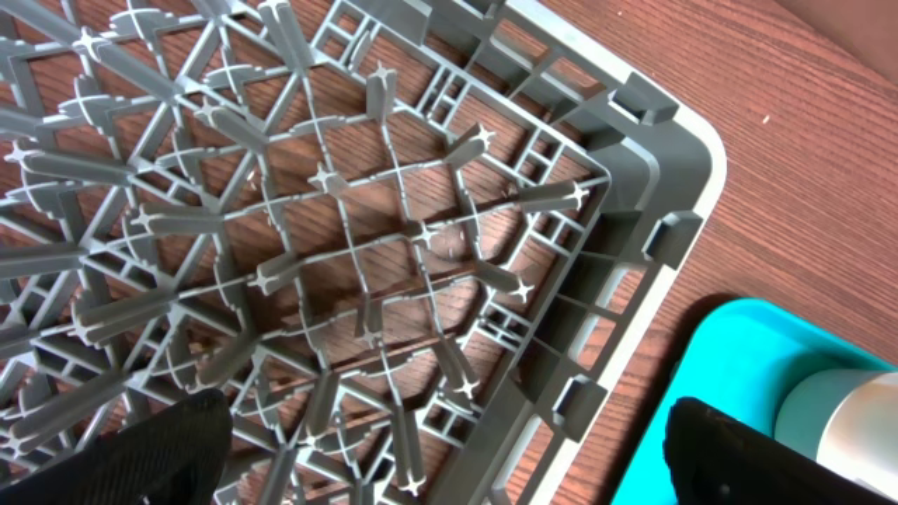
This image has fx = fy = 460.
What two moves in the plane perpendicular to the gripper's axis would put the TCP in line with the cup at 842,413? Right: 26.1 centimeters; down: 15.4 centimeters.
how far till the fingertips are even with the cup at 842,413 15.2 centimeters.
